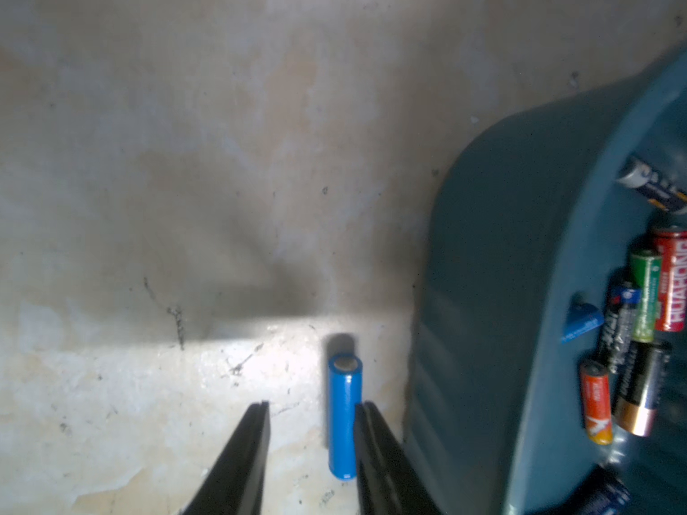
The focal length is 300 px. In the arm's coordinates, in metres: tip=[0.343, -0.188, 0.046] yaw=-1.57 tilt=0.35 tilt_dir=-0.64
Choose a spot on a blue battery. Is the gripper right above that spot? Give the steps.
Blue battery: pixel (341, 414)
Where the gripper would land: (305, 361)
Offset right in the image ≈ 0.012 m
Offset up in the image ≈ -0.016 m
Image right, in the arm's axes = (cos(yaw), sin(yaw)) = (cos(-1.57), sin(-1.57)) = (0.001, -1.000)
Image up, in the arm's axes = (-sin(yaw), cos(yaw)) = (1.000, 0.001)
Move = offset right · image right + offset up · image up = 0.012 · (0.001, -1.000) + (-0.016) · (1.000, 0.001) = (-0.016, -0.012) m
New position = tip + move = (0.343, -0.188) + (-0.016, -0.012) = (0.327, -0.200) m
Distance to move = √((-0.016)² + (-0.012)²) = 0.02000 m
Lined up (within 0.02 m)? 0.02000 ≥ 0.02, so no
